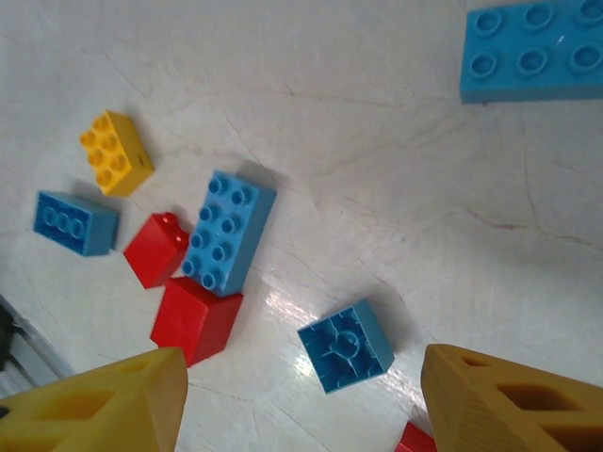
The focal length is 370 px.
Q1. In the gripper frame, how far must I translate up or down so I'm aligned with the long blue lego at pixel column 532, row 49?
[1] down 7.2 centimetres [2] up 7.2 centimetres
A1. 2

Q2. The upturned blue lego at pixel column 346, row 346 within 4 centimetres of the fingers' ends?
[1] Yes [2] No
A2. 2

